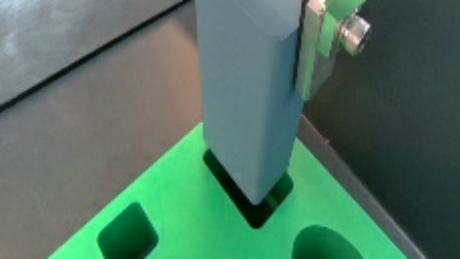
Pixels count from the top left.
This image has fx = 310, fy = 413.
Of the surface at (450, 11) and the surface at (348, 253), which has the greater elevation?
The one that's higher is the surface at (450, 11).
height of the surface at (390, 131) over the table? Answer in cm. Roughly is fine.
Relative to the table, the height of the surface at (390, 131) is 4 centimetres.
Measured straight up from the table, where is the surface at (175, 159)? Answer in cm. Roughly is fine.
Measured up from the table, the surface at (175, 159) is at 5 centimetres.
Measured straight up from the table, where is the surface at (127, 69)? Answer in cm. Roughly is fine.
Relative to the table, the height of the surface at (127, 69) is 0 centimetres.
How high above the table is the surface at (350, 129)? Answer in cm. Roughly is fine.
Relative to the table, the height of the surface at (350, 129) is 2 centimetres.
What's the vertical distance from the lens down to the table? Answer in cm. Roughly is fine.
The camera is 22 centimetres above the table.
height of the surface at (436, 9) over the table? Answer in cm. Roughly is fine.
The surface at (436, 9) is 11 centimetres above the table.
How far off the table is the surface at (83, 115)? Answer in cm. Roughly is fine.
Measured up from the table, the surface at (83, 115) is at 0 centimetres.
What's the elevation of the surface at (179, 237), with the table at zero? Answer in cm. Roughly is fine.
Measured up from the table, the surface at (179, 237) is at 5 centimetres.
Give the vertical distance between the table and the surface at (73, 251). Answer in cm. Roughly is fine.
The surface at (73, 251) is 5 centimetres above the table.
